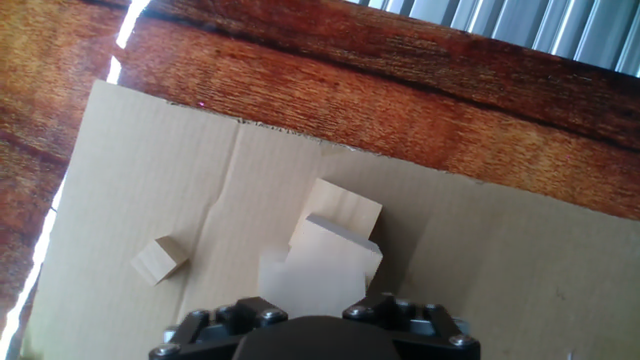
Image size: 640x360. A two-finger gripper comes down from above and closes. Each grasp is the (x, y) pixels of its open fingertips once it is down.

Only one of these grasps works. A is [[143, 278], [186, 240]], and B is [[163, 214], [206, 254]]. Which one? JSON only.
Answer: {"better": "A", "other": "slips"}

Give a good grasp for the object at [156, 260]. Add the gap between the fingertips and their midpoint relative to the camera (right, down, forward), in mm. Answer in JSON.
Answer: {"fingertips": [[141, 242], [186, 279]], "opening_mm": 55, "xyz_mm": [-149, 80, 425]}

